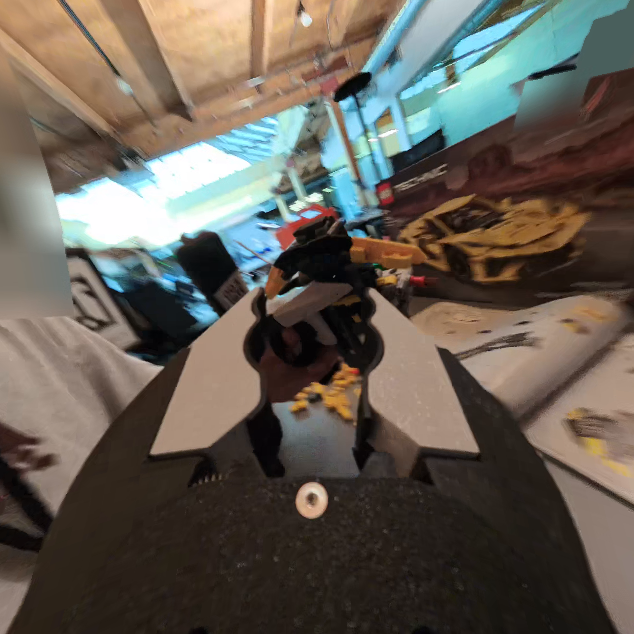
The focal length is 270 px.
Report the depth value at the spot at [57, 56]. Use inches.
106.7 inches
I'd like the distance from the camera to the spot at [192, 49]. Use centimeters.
339.2 centimeters
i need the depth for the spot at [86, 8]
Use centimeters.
244.4 centimeters
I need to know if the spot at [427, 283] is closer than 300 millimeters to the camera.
No
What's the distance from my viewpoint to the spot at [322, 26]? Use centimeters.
389.7 centimeters
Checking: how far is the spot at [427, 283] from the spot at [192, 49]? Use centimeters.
474.0 centimeters
